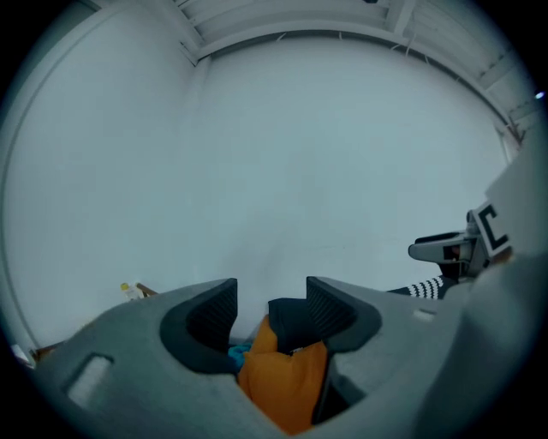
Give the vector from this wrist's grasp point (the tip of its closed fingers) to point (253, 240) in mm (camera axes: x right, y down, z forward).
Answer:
(-113, 67, 547)

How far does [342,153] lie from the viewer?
56.6cm

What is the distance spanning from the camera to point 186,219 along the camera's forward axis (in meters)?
0.743

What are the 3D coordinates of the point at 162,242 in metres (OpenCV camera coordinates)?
(-0.675, 0.151, 0.630)

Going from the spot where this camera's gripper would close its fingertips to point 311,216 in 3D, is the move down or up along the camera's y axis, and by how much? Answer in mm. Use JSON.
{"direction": "up", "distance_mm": 57}

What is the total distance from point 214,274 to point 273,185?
0.627 metres

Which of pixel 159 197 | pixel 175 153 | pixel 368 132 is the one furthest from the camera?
pixel 175 153

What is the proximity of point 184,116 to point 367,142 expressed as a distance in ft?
4.175

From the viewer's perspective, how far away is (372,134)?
1.729ft

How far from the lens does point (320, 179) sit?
59.1 centimetres

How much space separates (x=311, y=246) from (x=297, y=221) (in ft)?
0.454

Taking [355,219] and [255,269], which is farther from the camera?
[255,269]

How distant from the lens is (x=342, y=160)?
1.863 feet

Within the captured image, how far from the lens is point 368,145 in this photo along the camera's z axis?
1.756 feet

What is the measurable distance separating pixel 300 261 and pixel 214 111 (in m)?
1.104

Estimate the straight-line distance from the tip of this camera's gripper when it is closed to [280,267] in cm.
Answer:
56.1

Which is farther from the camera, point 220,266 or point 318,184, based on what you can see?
point 220,266

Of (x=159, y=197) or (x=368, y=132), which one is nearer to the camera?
(x=368, y=132)

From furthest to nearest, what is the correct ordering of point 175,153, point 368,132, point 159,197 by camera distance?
point 175,153 → point 159,197 → point 368,132

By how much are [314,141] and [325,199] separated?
0.308 meters

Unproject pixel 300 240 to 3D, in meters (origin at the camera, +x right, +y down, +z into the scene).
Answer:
(0.126, 0.113, 0.614)

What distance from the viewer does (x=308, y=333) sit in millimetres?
502

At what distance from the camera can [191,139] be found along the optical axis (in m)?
0.731

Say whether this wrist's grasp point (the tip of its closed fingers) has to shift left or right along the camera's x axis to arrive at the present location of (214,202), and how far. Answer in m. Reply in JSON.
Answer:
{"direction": "left", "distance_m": 0.350}

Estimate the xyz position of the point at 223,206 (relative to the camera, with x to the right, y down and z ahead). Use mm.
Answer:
(-284, -61, 689)

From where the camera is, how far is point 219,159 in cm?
69.2

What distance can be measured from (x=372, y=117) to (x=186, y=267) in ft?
4.887
